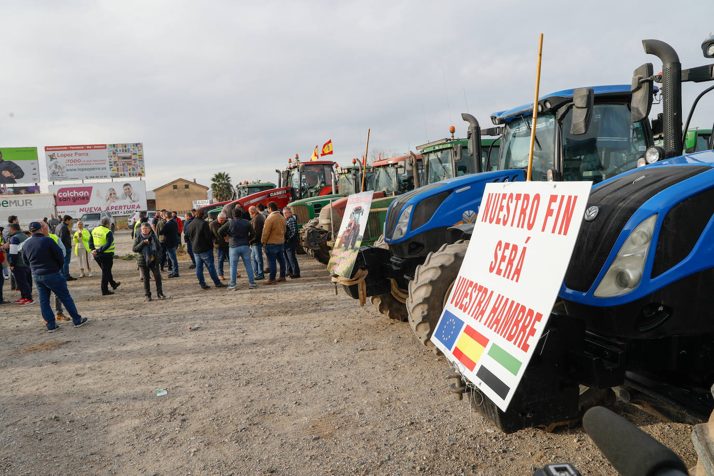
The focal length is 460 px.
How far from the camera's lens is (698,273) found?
216cm

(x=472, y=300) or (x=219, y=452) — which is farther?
(x=219, y=452)

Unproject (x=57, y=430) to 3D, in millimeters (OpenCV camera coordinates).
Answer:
(-2579, 1653, 3932)

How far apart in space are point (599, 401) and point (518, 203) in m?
1.59

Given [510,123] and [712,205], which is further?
[510,123]

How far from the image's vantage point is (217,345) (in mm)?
6070

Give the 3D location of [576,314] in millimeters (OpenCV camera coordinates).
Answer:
(1201, 417, 2504)

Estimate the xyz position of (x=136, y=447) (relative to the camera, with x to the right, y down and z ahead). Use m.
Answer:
(-1.71, 1.63, 3.55)

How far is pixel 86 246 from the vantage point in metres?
12.8

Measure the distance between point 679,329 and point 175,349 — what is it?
555 cm

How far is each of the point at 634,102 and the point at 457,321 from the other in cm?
220

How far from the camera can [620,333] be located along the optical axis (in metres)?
2.29

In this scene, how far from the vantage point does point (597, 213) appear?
8.12ft

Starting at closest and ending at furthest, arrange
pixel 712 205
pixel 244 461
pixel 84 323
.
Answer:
pixel 712 205 < pixel 244 461 < pixel 84 323

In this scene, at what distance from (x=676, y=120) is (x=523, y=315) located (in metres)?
2.34

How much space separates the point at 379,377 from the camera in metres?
4.65

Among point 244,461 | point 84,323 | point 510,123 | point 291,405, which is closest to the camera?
point 244,461

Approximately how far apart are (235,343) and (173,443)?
8.46 ft

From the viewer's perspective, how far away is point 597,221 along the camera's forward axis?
2.45 metres

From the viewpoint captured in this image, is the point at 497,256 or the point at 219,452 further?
the point at 219,452

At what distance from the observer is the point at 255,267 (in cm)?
1189

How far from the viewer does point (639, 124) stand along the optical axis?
489 cm

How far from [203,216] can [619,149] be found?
8831mm
